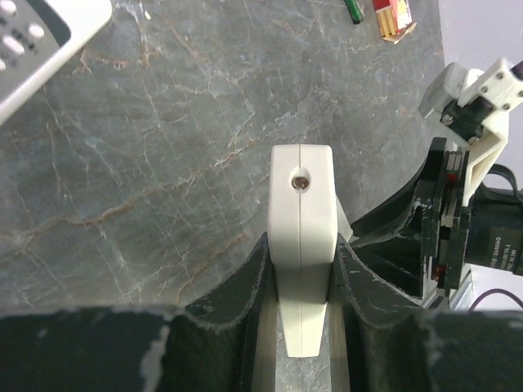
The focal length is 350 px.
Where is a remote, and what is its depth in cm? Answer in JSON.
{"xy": [302, 196], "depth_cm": 10.8}
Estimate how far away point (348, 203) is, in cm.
34.0
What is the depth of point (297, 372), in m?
0.263
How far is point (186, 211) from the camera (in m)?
0.195
